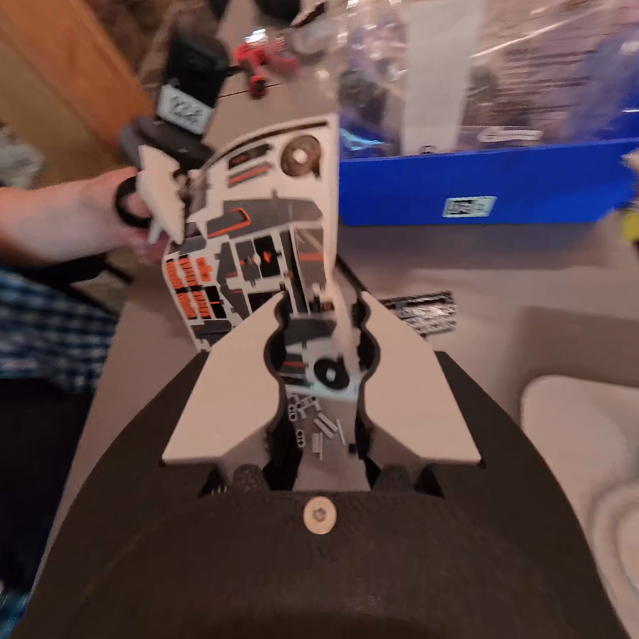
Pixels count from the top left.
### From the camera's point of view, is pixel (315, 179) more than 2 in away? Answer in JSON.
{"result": true}

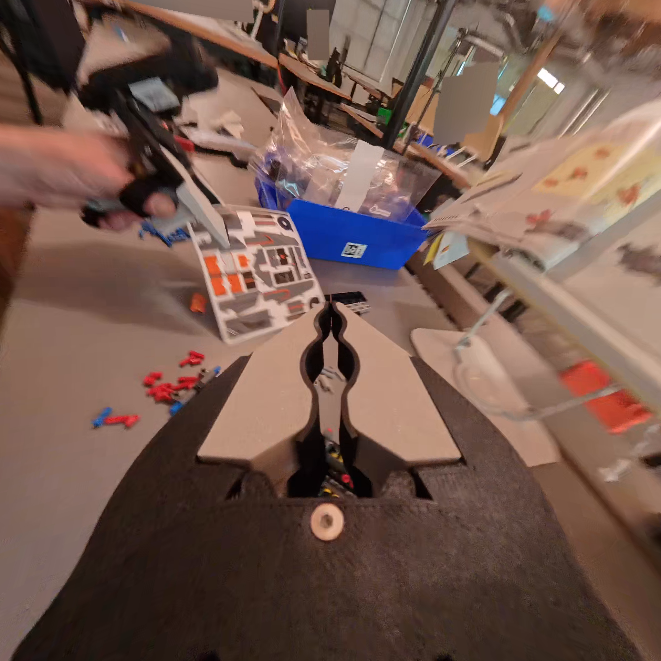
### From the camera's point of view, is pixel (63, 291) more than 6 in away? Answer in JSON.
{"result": true}

